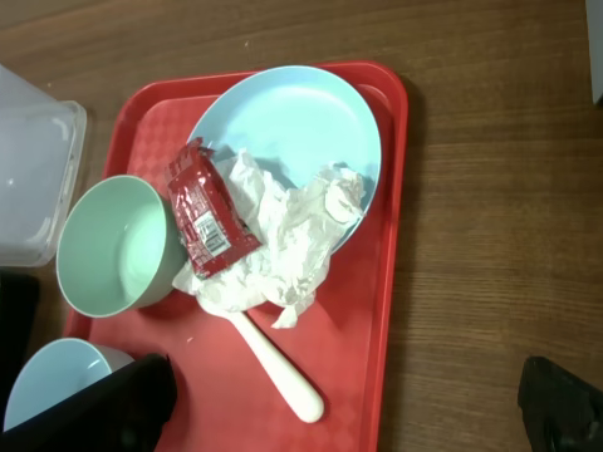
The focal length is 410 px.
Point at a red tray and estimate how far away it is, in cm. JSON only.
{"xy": [231, 416], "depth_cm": 31.4}
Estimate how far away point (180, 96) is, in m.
0.408
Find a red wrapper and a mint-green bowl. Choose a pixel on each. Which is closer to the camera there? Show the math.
Red wrapper: pixel (217, 236), depth ≈ 31.0 cm
Mint-green bowl: pixel (119, 249), depth ≈ 38.5 cm
Comparison: 31.0 < 38.5
Answer: red wrapper
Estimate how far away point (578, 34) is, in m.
0.301
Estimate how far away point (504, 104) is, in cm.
30.6
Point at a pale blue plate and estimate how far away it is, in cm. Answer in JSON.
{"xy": [293, 114], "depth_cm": 35.7}
